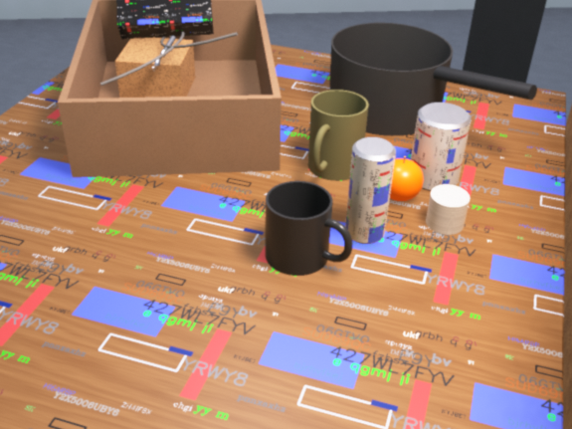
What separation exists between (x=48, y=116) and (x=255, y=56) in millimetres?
408

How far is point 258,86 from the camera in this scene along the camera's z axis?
1260mm

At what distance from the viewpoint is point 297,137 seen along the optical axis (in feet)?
3.680

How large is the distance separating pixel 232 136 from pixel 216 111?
4.5 centimetres

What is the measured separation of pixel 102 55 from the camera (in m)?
1.279

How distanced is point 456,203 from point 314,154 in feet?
0.670

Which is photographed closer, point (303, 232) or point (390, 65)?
point (303, 232)

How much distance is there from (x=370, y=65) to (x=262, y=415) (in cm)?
76.7

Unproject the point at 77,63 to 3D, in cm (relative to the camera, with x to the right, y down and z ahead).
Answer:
(-30.8, -22.3, 104.3)

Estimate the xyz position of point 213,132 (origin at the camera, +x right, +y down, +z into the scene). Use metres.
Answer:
(-0.103, -0.116, 0.993)

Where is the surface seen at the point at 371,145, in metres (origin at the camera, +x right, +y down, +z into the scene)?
(0.104, -0.084, 0.845)

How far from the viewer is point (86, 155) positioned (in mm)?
995

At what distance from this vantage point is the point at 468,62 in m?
2.479

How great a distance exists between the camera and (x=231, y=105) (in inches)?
38.16

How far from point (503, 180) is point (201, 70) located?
59.7 cm

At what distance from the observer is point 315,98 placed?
3.309ft

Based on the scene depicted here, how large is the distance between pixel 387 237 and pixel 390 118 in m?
0.271

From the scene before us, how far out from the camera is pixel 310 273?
85.4 centimetres

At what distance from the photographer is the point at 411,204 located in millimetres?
980
